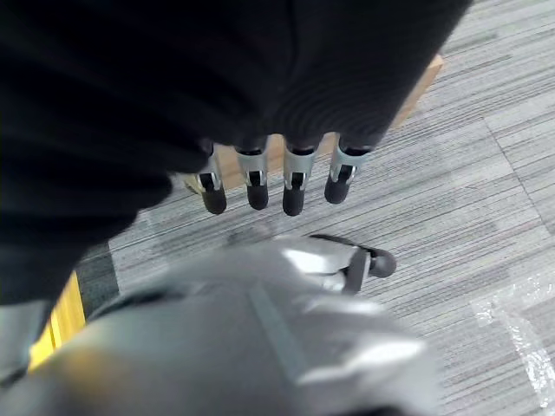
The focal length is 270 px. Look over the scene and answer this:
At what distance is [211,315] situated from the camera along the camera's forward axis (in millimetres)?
176

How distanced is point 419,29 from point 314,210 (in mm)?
569

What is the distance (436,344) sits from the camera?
21.74 inches

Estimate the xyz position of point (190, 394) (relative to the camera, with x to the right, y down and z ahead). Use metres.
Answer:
(-0.036, 0.086, 0.136)

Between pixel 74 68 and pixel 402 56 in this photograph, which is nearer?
pixel 74 68

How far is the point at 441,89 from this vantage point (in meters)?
0.658

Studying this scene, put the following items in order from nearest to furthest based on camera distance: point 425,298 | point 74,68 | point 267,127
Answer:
1. point 74,68
2. point 267,127
3. point 425,298

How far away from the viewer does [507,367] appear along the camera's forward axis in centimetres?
53.4

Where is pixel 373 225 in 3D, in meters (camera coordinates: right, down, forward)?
(0.242, 0.009, 0.608)

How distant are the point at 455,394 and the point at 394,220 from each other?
359 mm

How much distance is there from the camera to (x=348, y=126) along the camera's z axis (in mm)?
104

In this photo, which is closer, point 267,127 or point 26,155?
point 26,155

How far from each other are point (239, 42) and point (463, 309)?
688 mm

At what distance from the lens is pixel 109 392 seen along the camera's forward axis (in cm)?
12.7

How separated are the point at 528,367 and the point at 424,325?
8.34 inches

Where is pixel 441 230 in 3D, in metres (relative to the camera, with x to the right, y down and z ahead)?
(0.385, 0.020, 0.596)

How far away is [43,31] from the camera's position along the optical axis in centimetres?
4.1

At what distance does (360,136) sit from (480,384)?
0.669m

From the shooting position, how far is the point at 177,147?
0.072m

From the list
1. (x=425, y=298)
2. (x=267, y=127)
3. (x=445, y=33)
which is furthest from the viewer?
(x=425, y=298)

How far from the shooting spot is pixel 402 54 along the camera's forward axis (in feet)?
0.221

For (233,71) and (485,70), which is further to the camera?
(485,70)

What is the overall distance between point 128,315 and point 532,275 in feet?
2.478
